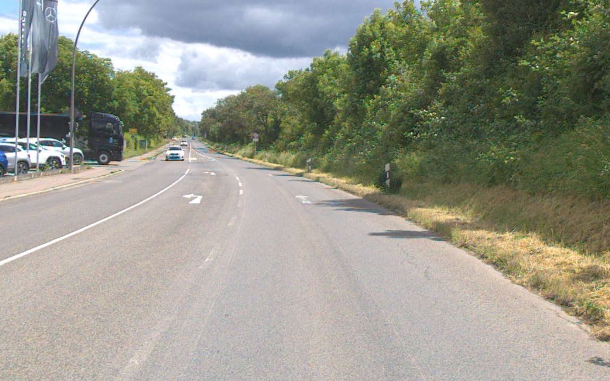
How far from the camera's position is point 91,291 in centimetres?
916

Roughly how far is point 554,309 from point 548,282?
1238mm

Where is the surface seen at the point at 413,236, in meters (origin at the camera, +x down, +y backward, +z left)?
(0.75, -14.56, -1.85)

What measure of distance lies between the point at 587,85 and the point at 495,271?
24.5ft

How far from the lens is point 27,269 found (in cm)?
1085

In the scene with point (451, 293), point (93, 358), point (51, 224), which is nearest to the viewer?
point (93, 358)

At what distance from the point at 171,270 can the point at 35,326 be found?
331 centimetres

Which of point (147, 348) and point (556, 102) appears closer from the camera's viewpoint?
point (147, 348)

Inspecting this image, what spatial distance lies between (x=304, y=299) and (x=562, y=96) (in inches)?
433

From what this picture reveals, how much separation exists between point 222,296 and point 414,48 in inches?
1394

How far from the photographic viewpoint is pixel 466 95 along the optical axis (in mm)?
26764

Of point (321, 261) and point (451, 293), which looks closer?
point (451, 293)

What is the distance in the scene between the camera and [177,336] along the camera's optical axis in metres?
6.87

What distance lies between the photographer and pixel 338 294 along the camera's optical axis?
8882 millimetres

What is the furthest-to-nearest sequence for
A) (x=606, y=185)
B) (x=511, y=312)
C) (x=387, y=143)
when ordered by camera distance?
(x=387, y=143)
(x=606, y=185)
(x=511, y=312)

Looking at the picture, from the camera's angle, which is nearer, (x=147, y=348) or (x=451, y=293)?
(x=147, y=348)

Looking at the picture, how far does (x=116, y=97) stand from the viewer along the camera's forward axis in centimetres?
7808

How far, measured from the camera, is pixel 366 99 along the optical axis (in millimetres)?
50380

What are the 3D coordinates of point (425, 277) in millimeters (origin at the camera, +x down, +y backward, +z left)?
(977, -10053, -1421)

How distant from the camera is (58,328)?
728 centimetres

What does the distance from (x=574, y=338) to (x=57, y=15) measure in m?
44.7

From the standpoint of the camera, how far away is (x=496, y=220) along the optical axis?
15.8 m

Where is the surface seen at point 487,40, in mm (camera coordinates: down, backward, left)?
(-4861, -28654, -6234)
